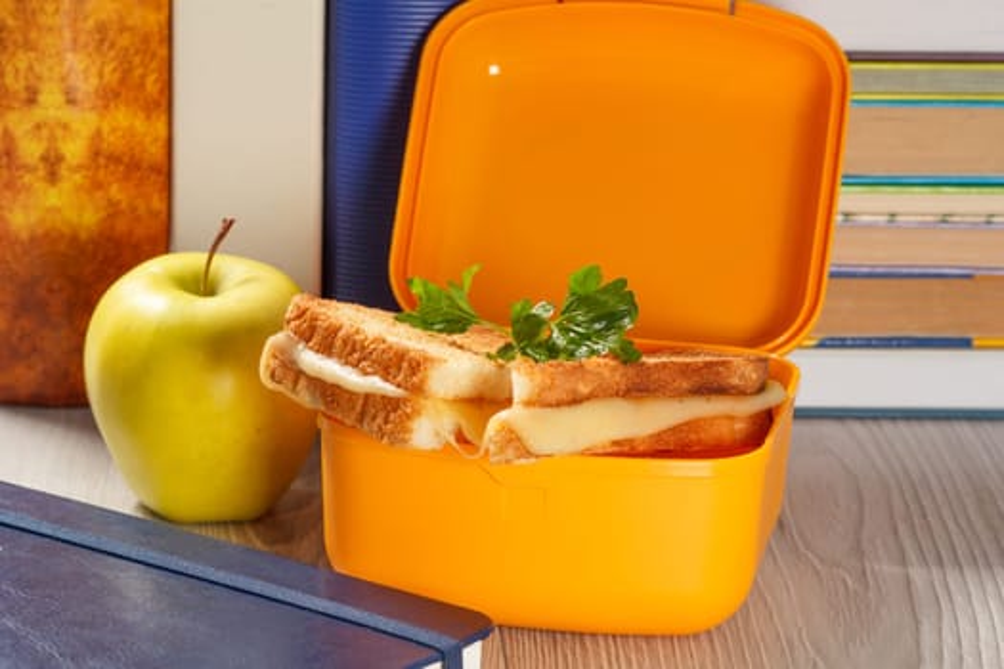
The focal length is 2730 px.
the sandwich at pixel (513, 390) z distance from camera (inches):
32
the green parsley sprig at pixel (538, 320) z distance from camera (inches):
33
the cheese slice at pixel (620, 419) z distance from camera (inches):
32
the apple at pixel (196, 385) z distance from camera (inches):
35
the surface at (612, 182) z distance from camera (inches):
38
the surface at (482, 75) z distance from camera (inches):
39
